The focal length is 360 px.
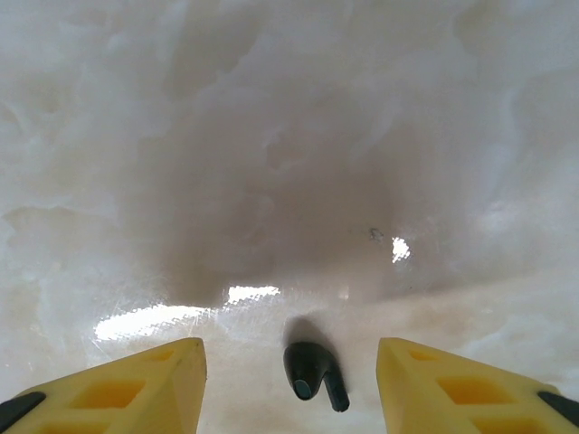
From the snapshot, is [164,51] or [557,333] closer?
[164,51]

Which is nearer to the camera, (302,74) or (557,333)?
(302,74)

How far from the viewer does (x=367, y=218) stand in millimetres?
99

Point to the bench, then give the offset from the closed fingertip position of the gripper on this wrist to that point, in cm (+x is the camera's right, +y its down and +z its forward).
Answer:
(271, 181), offset (-0.5, -4.6, 0.1)

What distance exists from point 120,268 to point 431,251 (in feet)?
0.293

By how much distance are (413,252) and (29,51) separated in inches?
4.32

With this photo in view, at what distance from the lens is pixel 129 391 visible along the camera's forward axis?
0.235 ft

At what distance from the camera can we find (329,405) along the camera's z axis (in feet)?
0.396

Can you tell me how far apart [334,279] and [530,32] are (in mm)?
80

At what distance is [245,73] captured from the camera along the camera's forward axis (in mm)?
85

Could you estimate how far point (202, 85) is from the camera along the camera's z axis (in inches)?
3.37

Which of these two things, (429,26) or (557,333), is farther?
(557,333)

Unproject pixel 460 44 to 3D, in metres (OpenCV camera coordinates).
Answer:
(0.041, -0.043, 0.085)

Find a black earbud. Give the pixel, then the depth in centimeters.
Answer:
[312,369], 10.4 centimeters

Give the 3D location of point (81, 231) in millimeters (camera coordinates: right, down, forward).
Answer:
(-57, 3, 96)

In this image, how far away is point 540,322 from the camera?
11.3 cm

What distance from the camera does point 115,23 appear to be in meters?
0.080

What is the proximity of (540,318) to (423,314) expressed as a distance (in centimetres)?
3.9

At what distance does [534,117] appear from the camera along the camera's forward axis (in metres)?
0.092
